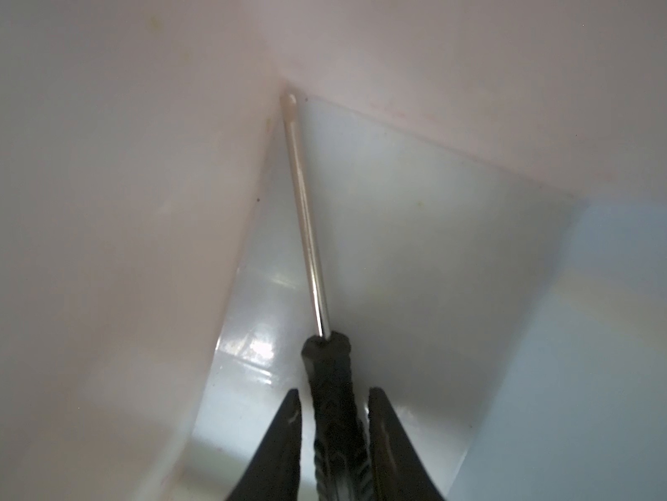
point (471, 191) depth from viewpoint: 8.9 centimeters
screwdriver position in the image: (314, 282)
